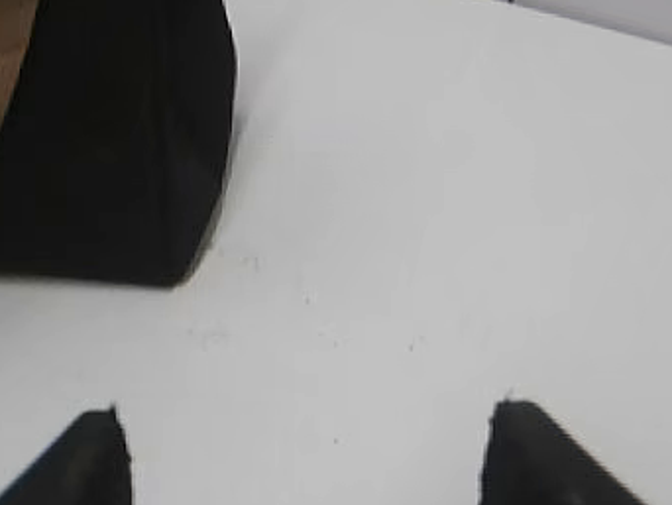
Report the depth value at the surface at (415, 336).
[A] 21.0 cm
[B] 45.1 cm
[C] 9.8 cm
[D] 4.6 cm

B

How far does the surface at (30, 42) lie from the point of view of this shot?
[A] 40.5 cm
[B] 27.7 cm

A

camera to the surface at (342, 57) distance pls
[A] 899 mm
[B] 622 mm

B

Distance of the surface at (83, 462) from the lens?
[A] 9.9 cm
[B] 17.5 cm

A

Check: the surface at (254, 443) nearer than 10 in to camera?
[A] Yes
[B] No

B

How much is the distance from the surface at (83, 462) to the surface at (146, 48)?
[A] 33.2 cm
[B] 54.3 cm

A

